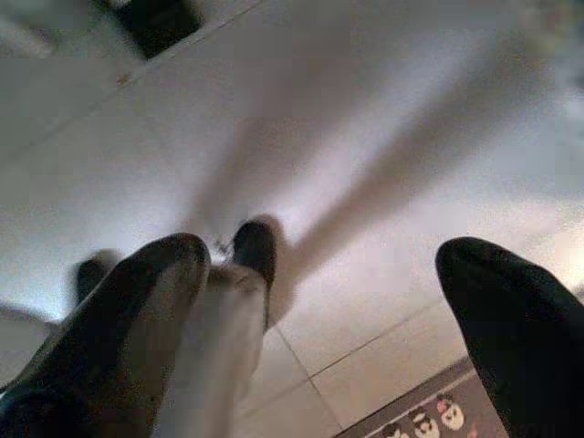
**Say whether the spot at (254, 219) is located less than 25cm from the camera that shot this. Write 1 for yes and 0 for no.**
0

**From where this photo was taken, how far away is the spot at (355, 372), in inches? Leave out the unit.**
25.1

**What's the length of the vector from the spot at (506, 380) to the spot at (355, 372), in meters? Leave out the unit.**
0.615

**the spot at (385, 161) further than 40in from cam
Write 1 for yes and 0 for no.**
0

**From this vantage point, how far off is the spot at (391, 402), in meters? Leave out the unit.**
0.651

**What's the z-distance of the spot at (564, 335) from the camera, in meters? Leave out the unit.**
0.060

